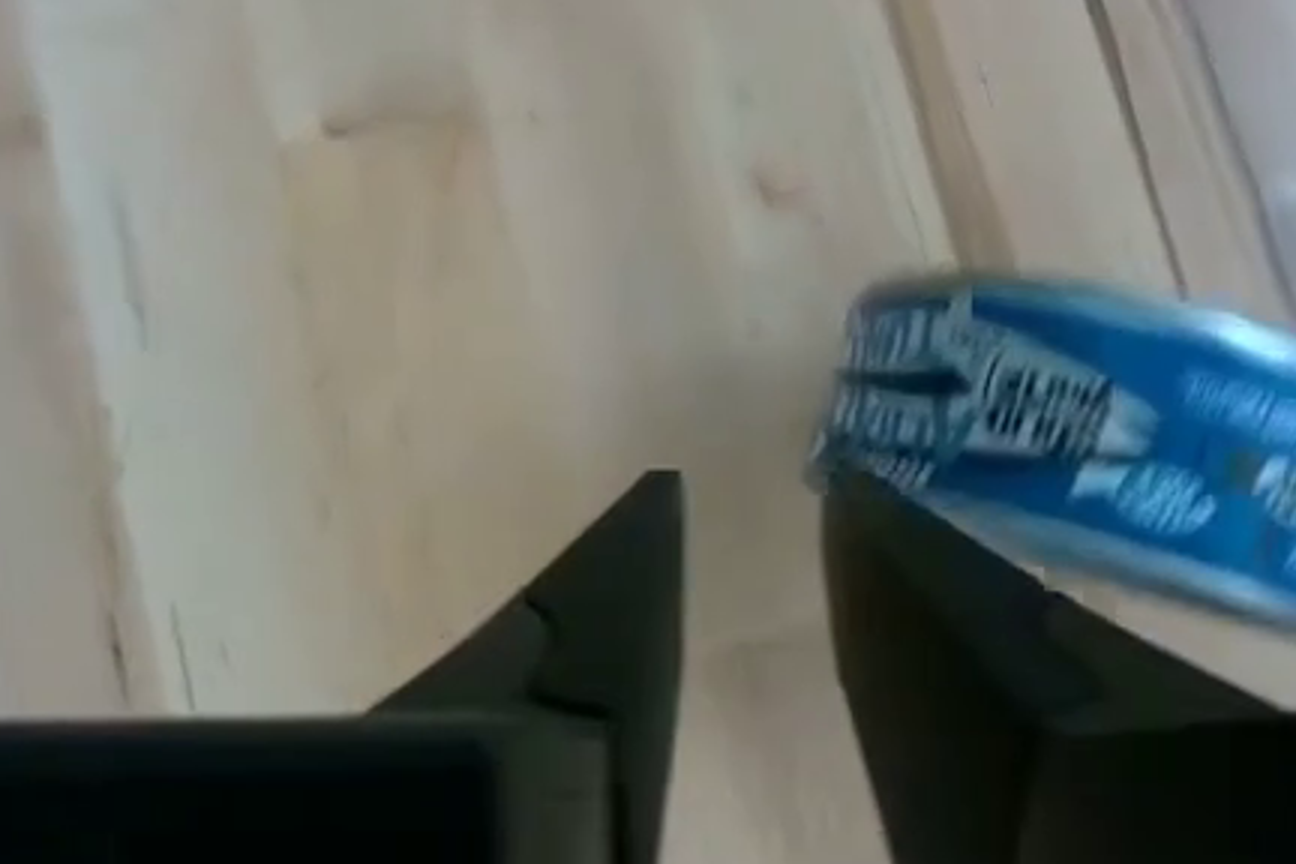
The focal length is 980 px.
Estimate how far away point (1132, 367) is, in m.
0.118
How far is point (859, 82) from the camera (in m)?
0.206
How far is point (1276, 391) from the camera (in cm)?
11.6
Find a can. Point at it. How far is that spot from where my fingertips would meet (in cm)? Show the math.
Where the fingertips would meet: pixel (773, 525), depth ≈ 10.9 cm
Can: pixel (1141, 439), depth ≈ 11.6 cm
Ahead = object depth - fingertip depth = 11.6 - 10.9 = 0.7 cm
Right of the fingertips ≈ 4.5 cm
Down from the fingertips ≈ -0.9 cm
Straight-line distance = √(ahead² + right² + down²) = √(0.7² + 4.5² + (-0.9)²) = 4.6 cm
